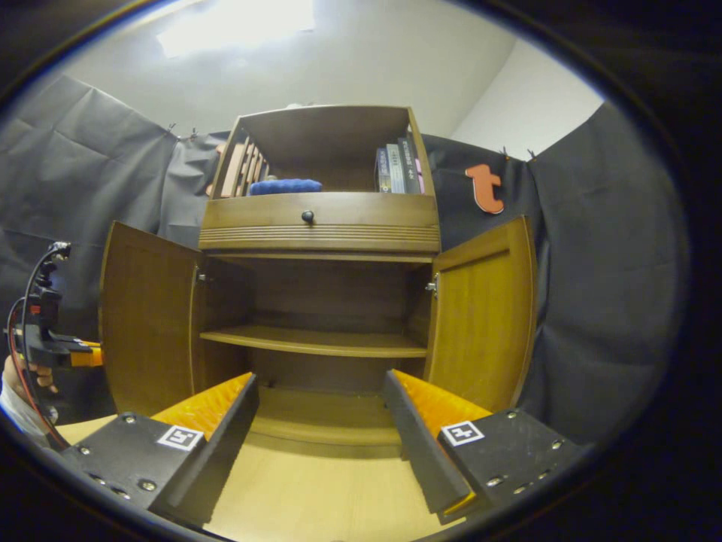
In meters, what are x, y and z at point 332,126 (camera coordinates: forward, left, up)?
(0.716, 0.074, 0.590)

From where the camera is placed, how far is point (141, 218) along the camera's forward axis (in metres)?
0.577

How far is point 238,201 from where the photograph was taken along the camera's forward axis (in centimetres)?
49.5

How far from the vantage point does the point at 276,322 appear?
2.587ft

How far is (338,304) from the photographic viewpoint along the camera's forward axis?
2.671ft

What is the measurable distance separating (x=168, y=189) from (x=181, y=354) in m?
0.806

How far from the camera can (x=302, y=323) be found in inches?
31.33

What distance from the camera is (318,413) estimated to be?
0.599 m

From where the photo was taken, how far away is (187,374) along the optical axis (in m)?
0.392

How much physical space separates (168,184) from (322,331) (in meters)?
0.939

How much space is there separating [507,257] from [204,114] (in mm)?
2776

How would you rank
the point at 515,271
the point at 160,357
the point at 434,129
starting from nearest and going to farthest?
the point at 515,271
the point at 160,357
the point at 434,129

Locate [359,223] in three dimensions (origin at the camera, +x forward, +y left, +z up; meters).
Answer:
(0.495, 0.000, 0.113)

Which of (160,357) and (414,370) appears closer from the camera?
(160,357)

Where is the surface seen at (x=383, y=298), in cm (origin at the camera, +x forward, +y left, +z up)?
(82.4, -7.8, -10.7)

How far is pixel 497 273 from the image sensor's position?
266 millimetres

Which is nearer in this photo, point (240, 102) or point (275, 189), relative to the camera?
point (275, 189)

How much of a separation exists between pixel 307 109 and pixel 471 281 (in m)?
0.764

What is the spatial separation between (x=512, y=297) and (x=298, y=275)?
27.69 inches

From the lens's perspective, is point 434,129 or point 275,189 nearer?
point 275,189

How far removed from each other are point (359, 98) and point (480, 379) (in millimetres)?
2577

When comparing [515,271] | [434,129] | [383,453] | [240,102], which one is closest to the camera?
[515,271]

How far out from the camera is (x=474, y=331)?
0.311m
